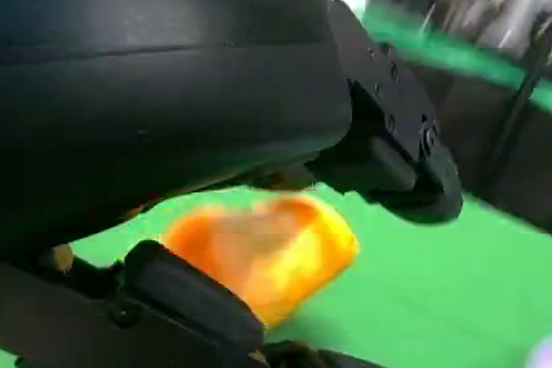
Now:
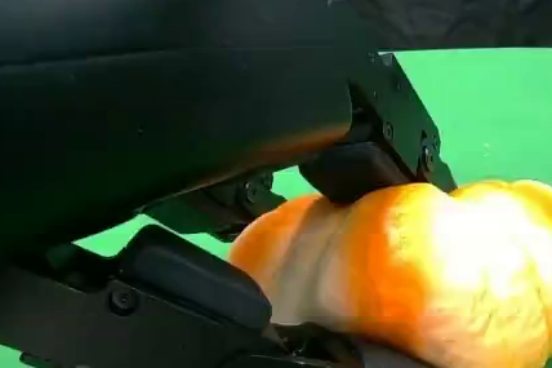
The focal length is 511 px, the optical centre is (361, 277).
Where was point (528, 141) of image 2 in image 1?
[395, 263]
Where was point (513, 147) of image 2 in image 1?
[385, 265]
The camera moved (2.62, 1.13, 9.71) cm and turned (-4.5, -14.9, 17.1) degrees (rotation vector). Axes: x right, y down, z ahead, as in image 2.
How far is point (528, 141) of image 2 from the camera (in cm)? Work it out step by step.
Match in image 1: (395, 263)
Lens distortion: small
Without the rotation = (395, 263) rotated by (4.5, 14.9, -17.1) degrees = (520, 191)
Shift in y = 191 - 141 = 50 px
Pixels from centre = 191 - 277 = -86 px
Depth = (focal length · move down - pixels from centre · move ahead) / shift = (511 · 1.13 - (-86) · 9.71) / 50 = (577.43 - (-835.06)) / 50 = 1412.49 / 50 = 28.2 cm
